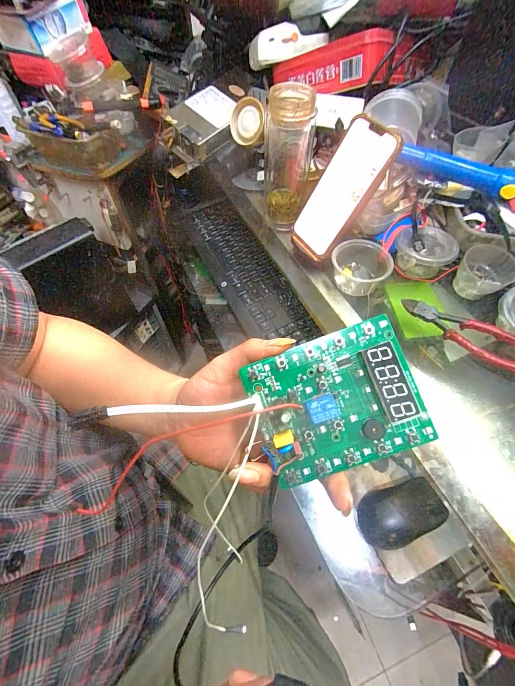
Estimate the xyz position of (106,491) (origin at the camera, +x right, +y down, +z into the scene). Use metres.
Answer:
(-0.149, 0.146, 0.305)

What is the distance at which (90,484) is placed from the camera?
29.8 centimetres

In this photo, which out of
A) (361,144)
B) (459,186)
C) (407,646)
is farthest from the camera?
(407,646)

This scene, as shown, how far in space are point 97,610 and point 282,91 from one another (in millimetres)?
590

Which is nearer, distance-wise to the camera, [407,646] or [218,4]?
[218,4]

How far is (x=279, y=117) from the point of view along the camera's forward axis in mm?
383

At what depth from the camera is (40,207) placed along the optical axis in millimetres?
781

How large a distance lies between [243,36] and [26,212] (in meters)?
0.64

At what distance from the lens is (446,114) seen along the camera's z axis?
1.624 ft

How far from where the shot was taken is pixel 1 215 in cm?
74.5

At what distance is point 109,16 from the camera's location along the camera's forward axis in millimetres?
686

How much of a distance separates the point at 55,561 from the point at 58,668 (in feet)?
0.27

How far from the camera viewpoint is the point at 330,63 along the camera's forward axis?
486 millimetres

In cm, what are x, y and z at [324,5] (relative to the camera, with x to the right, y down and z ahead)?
(10.9, -54.8, 50.3)

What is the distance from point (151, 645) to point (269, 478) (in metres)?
0.32

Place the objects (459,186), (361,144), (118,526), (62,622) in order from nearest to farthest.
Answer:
(62,622)
(118,526)
(361,144)
(459,186)

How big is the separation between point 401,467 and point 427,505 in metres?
0.06

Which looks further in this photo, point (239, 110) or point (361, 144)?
point (239, 110)

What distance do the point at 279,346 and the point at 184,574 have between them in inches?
14.57

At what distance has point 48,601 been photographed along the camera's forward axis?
0.25m

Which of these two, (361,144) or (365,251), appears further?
(365,251)

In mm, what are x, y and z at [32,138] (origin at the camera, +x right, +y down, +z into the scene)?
(-446, -406, 615)

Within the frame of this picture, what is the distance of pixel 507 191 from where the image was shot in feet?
1.31
